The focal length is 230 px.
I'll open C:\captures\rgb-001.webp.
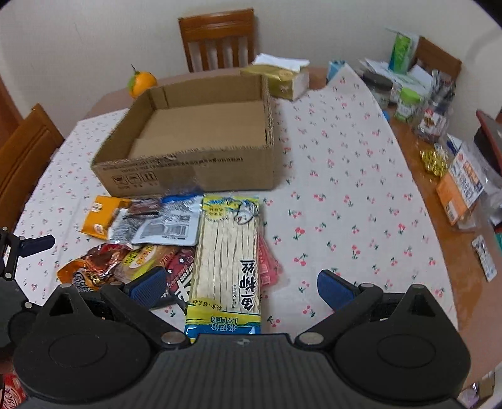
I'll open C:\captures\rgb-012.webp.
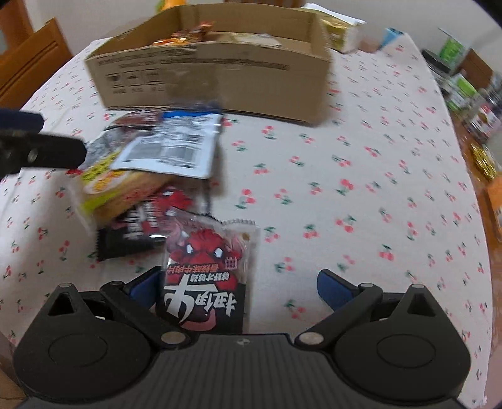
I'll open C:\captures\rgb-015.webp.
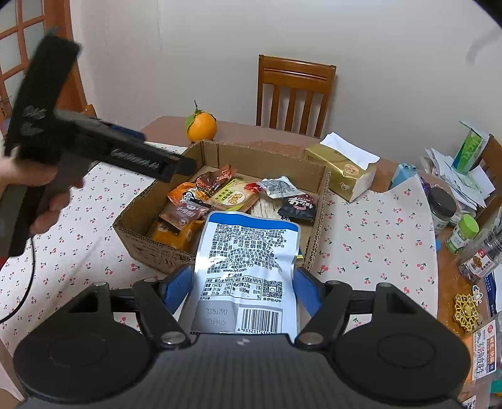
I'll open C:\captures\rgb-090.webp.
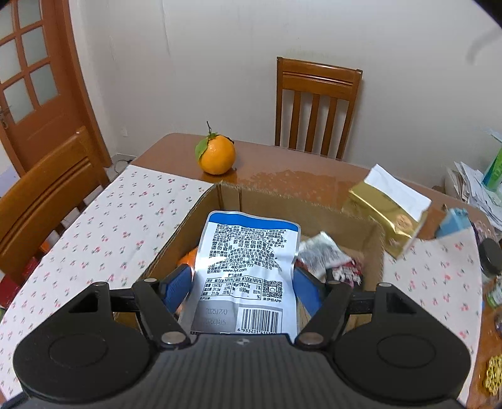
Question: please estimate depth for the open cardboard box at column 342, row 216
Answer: 30.4 cm.

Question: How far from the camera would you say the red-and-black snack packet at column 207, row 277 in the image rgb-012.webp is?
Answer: 11.9 cm.

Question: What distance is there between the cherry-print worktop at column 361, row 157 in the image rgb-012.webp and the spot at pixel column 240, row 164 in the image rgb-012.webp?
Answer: 11.9 cm.

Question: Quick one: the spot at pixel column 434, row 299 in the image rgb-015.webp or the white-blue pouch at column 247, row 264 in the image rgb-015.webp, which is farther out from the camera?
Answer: The spot at pixel column 434, row 299 in the image rgb-015.webp.

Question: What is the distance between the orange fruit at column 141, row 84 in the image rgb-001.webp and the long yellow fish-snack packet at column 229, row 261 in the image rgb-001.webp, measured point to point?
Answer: 52.3 cm.

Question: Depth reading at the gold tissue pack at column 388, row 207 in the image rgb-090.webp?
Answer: 31.8 cm.

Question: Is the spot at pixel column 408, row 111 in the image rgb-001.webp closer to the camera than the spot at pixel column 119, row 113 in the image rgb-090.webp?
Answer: Yes.

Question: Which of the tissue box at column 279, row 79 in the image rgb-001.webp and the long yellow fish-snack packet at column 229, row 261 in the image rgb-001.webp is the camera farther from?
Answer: The tissue box.

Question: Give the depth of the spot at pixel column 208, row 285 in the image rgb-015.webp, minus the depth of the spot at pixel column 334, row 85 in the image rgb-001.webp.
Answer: -31.5 cm.

